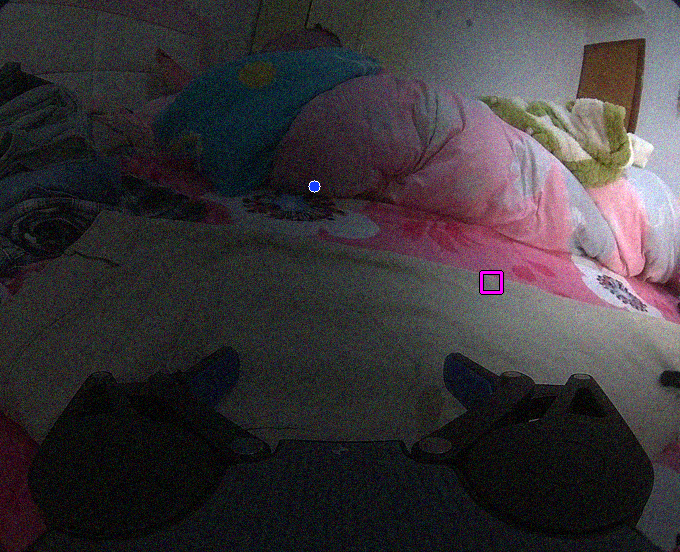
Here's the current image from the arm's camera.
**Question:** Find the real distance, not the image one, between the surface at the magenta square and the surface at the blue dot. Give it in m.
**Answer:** 0.267 meters

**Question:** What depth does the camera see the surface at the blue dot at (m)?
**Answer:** 0.432 meters

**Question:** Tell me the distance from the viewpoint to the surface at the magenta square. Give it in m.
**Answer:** 0.300 meters

